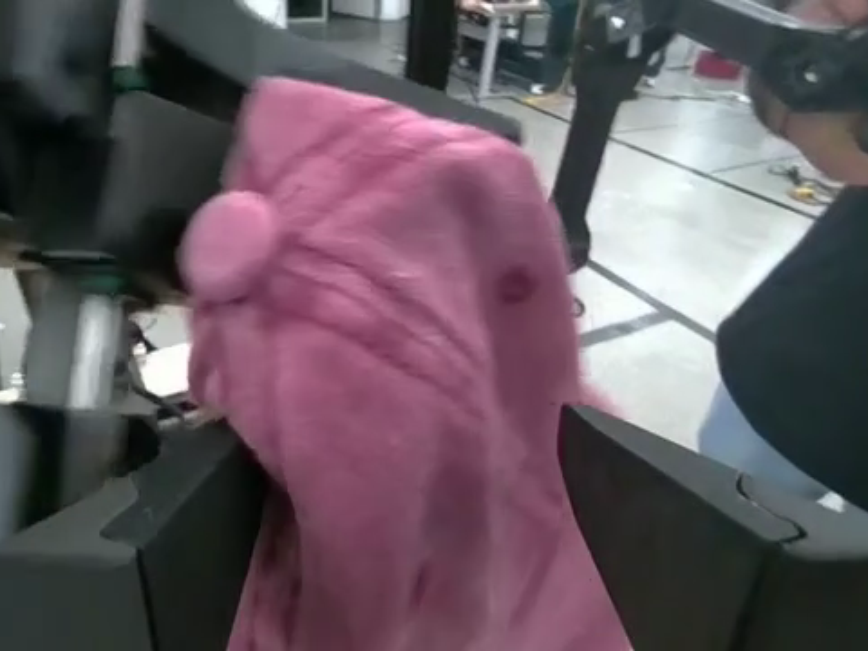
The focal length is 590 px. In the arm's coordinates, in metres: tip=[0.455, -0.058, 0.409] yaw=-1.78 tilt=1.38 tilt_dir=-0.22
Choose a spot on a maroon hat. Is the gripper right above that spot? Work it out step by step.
Maroon hat: pixel (396, 362)
Going straight down, the gripper lands at: (418, 433)
Gap right in the image: about -0.006 m
Gap up in the image: about -0.007 m (as if seen from straight overhead; perspective puts the point's pixel above the landing spot)
Image right, in the arm's axes = (cos(yaw), sin(yaw)) = (cos(-1.78), sin(-1.78)) = (-0.208, -0.978)
Image up, in the arm's axes = (-sin(yaw), cos(yaw)) = (0.978, -0.208)
Move = gap right * image right + gap up * image up = -0.006 * (-0.208, -0.978) + (-0.007) * (0.978, -0.208) = (-0.006, 0.007) m
Goal = tip + move = (0.455, -0.058) + (-0.006, 0.007) = (0.449, -0.051) m
Distance to move = sqrt((-0.006)^2 + 0.007^2) = 0.009 m
Lined up (within 0.02 m)? 0.009 < 0.02, so yes
